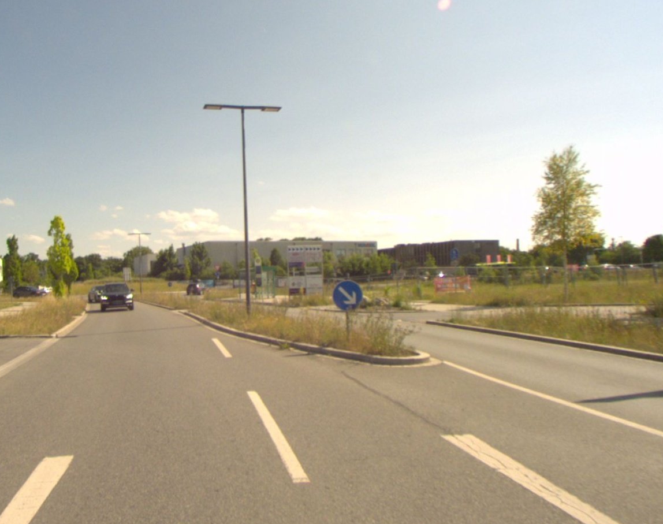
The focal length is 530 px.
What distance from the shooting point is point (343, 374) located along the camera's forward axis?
8599 mm

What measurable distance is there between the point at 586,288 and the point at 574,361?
83.3ft

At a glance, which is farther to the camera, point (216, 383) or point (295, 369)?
point (295, 369)

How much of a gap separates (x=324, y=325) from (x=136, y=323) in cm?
1082

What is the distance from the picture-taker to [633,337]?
40.4ft

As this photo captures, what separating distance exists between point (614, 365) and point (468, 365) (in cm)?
249

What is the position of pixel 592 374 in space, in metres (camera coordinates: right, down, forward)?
(3.84, 1.77, 9.32)

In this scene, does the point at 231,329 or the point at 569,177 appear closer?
the point at 231,329

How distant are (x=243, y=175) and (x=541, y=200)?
15291mm

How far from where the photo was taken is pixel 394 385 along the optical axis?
25.8 feet

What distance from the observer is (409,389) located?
7.73m

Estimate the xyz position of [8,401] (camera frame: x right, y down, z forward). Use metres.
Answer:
(-4.56, 1.96, 6.50)

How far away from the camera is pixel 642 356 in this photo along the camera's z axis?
11026 millimetres

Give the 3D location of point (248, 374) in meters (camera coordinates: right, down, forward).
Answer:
(-1.46, 1.85, 8.55)

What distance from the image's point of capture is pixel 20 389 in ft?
24.1

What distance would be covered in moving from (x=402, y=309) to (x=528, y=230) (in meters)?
6.65

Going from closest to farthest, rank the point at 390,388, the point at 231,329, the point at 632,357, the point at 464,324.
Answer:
the point at 390,388, the point at 632,357, the point at 231,329, the point at 464,324

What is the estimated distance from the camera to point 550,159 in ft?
85.0

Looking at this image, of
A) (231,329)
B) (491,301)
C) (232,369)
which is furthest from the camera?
(491,301)

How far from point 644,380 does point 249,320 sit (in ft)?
31.6

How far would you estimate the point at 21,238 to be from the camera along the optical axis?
5484cm

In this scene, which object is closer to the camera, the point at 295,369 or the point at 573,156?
the point at 295,369

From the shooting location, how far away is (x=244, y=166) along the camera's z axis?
17.0m
